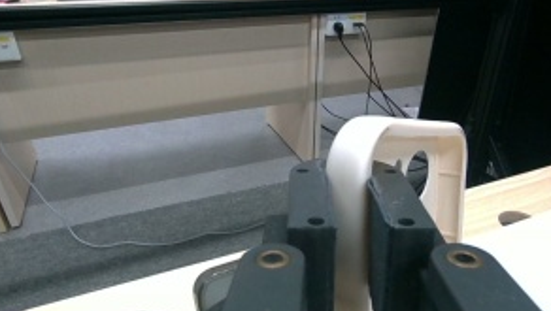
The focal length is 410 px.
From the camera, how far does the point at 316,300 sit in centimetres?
8.0

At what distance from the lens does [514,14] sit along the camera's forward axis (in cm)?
121.7

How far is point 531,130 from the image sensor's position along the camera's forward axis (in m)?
1.287

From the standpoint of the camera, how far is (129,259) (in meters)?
1.395

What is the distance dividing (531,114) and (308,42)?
2.752 feet

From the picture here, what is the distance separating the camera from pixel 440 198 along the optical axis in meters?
0.172

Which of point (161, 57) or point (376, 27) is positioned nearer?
point (161, 57)

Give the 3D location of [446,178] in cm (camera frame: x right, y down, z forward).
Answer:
(7.3, 1.0, 16.9)

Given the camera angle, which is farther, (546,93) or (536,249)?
(546,93)

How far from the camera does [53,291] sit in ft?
4.188

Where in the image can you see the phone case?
(400, 161)

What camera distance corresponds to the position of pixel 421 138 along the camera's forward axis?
5.80 inches

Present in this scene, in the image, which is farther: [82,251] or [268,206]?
[268,206]

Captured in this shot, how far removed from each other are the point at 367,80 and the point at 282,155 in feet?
1.811

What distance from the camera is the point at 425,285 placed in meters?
0.072

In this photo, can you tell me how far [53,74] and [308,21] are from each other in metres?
0.898

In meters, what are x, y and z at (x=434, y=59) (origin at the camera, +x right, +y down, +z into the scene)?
(0.563, -0.339, 1.409)

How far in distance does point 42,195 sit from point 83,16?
1.099m
